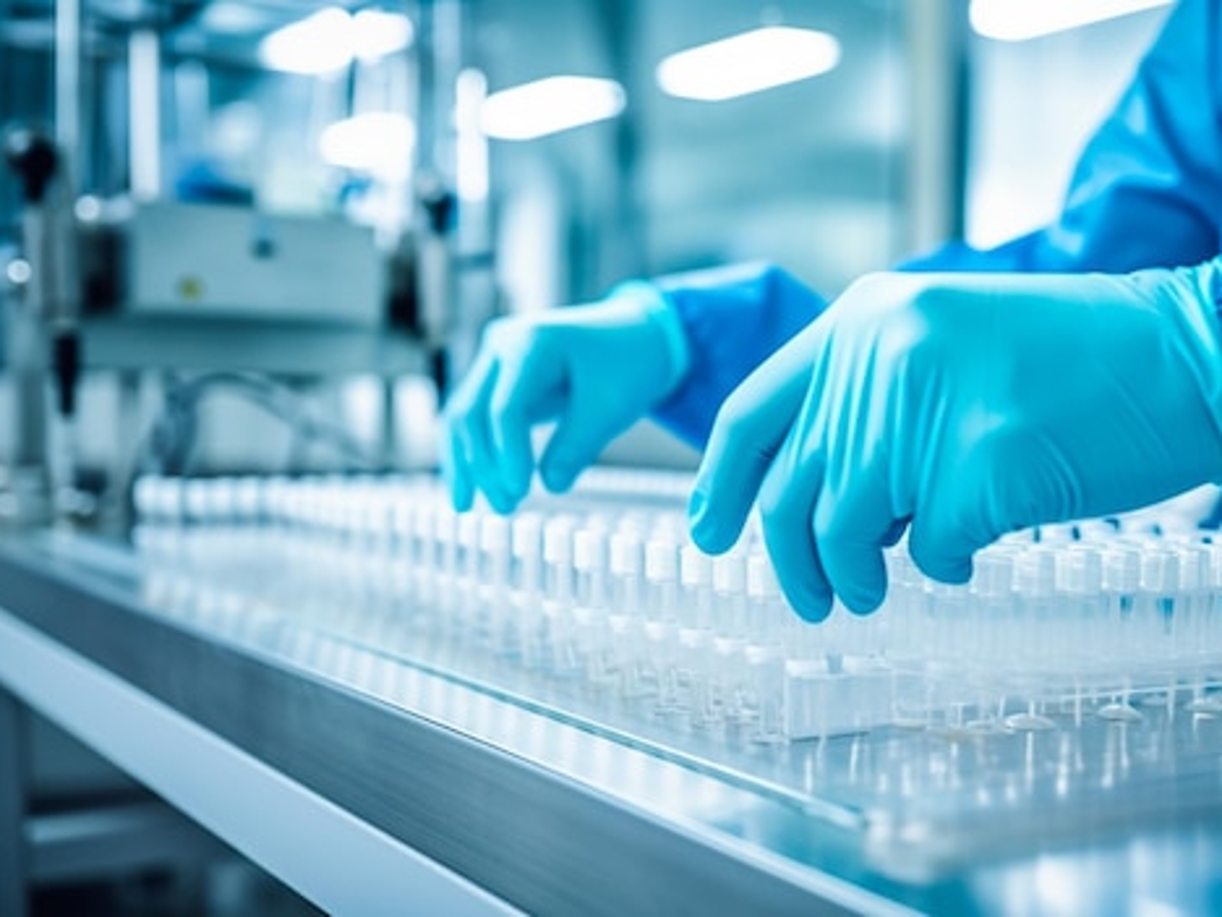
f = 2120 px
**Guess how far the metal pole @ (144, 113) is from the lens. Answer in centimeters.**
245.8 centimeters

